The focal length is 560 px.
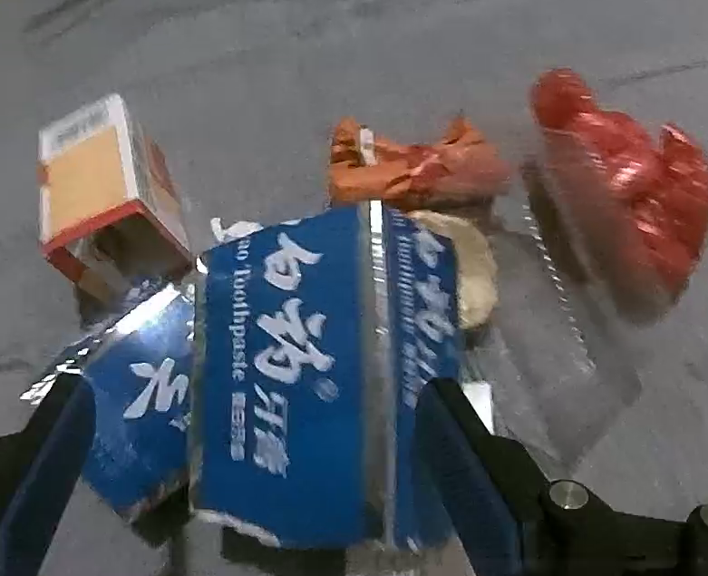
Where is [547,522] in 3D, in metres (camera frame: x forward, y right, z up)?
(0.074, 0.030, -0.035)

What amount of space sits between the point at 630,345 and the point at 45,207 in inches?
9.18

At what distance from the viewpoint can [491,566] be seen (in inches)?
2.91

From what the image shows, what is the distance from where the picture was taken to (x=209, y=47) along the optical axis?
0.297m

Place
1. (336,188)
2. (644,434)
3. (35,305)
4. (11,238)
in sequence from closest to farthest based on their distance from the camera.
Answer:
(644,434) < (336,188) < (35,305) < (11,238)

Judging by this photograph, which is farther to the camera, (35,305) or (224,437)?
(35,305)

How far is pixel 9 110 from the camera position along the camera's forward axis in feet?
1.044

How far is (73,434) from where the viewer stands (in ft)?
0.291

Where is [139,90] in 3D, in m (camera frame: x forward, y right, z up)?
(0.292, -0.123, 0.115)

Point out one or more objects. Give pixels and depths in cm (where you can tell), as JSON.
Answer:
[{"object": "orange wrapper", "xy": [399, 161], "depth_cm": 20.7}, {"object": "flattened blue toothpaste box", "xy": [295, 375], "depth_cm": 13.7}, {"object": "red plastic bag", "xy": [635, 175], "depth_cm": 16.5}, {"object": "clear plastic tray", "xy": [567, 320]}, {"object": "orange-and-white box", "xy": [98, 175], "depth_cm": 20.5}]

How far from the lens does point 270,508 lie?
0.130m

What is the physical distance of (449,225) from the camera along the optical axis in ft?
0.638

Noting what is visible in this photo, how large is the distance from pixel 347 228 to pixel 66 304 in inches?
6.31

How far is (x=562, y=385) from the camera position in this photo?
7.11 inches

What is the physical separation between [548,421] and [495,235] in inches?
2.90

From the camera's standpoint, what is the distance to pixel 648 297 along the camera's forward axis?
18.7 cm

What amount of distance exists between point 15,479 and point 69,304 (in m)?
0.185

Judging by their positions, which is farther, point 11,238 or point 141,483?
point 11,238
